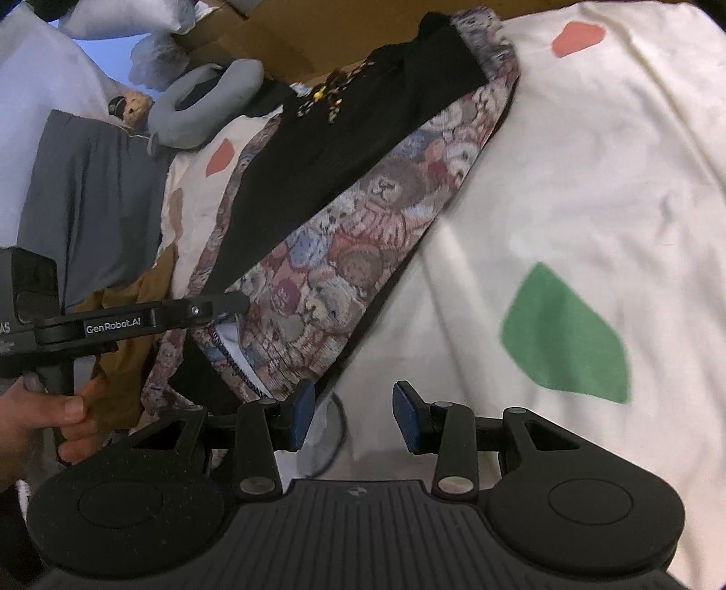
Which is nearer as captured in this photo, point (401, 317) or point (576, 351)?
point (576, 351)

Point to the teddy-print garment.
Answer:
(345, 254)

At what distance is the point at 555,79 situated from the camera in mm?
192

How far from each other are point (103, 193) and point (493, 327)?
815mm

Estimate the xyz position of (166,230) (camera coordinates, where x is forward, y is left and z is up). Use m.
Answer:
(0.664, 0.438, 0.173)

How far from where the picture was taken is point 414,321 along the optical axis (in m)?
0.20

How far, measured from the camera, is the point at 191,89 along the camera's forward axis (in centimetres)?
60.0

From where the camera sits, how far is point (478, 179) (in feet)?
0.69

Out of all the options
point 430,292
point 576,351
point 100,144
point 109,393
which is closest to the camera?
point 576,351

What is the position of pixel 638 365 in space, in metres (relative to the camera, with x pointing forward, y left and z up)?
(0.108, -0.122, -0.025)

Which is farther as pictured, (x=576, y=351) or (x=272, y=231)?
(x=272, y=231)

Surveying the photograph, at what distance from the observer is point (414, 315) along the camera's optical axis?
204 millimetres

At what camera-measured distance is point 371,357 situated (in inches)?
8.35

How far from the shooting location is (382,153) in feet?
0.86

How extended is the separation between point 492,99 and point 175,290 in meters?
0.51

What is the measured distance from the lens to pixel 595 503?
4.3 cm

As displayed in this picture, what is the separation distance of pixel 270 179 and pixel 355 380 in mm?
293

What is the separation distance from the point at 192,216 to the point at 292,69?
394 millimetres
